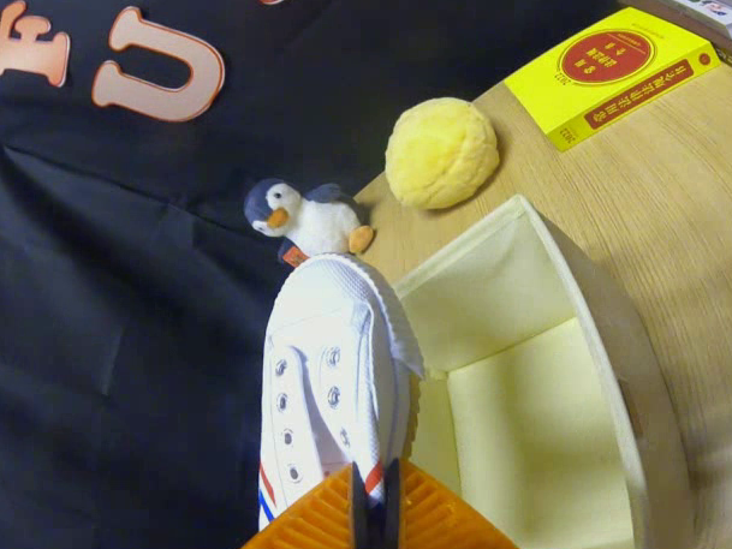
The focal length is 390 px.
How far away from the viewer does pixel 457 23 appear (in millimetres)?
505

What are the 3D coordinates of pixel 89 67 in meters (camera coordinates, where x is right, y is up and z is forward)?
(-0.592, 0.530, 0.572)

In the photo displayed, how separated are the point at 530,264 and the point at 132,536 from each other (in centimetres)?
97.9

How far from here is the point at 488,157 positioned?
0.42 meters

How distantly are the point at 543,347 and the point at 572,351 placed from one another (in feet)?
0.08

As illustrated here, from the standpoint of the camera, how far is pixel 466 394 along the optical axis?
31.2cm

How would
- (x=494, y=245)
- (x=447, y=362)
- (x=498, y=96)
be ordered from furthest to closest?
(x=498, y=96), (x=447, y=362), (x=494, y=245)

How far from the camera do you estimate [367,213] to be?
27.16 inches

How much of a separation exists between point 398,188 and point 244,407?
75.9 centimetres

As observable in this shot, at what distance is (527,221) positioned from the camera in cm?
19.2

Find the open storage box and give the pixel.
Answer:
(613,336)

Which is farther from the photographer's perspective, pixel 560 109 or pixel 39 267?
pixel 39 267

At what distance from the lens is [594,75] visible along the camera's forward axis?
33.8 centimetres

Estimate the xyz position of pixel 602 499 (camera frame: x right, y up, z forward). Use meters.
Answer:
(0.151, -0.160, 0.176)

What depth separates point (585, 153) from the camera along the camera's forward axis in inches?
13.88

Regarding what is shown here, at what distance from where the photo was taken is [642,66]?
28.0cm

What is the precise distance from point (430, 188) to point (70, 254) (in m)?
0.94

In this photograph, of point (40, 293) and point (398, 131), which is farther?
point (40, 293)

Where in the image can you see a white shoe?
(331, 374)
